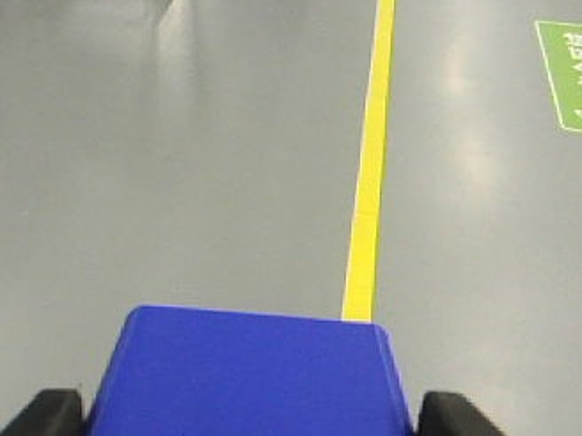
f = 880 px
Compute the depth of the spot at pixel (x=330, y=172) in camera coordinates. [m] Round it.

Around 2.07 m.

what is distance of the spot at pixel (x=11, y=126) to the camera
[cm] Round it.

Roughly 213 cm from the viewpoint.

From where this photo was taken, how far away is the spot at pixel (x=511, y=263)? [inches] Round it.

It's 73 in away.

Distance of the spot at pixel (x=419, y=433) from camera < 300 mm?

yes

